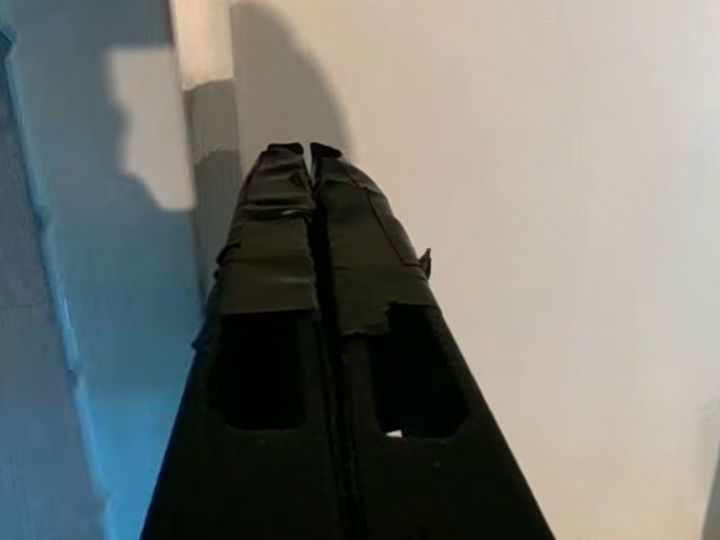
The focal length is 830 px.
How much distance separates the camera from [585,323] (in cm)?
28.1

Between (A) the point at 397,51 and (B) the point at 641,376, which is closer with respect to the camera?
(A) the point at 397,51

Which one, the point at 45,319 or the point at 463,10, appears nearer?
the point at 463,10

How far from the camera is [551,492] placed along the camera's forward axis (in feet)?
1.024

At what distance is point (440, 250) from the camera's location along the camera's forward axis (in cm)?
24.9

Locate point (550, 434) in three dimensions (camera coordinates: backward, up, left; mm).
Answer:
(-299, -55, -63)

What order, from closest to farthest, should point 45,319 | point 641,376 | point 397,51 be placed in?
point 397,51
point 641,376
point 45,319

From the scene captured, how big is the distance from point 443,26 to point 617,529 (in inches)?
8.25

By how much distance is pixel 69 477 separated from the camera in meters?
0.607

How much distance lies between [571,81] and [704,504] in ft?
0.590

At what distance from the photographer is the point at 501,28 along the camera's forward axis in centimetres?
22.1

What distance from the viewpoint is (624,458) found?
31.5 cm

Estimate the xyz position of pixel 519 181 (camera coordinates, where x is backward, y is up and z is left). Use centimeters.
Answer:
(-24.6, 2.6, -4.5)

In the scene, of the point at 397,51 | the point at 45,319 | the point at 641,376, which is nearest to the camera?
the point at 397,51

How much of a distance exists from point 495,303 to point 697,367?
0.273 ft

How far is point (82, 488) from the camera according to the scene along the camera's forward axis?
61.3cm

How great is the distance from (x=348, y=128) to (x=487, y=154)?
0.043 meters

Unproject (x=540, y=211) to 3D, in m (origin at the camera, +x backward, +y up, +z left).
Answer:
(-0.254, 0.018, -0.052)

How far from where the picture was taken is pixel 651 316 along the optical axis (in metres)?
0.287

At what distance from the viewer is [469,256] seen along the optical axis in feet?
0.831

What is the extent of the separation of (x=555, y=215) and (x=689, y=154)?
0.044 m

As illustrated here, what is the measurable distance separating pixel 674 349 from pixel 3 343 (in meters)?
0.424
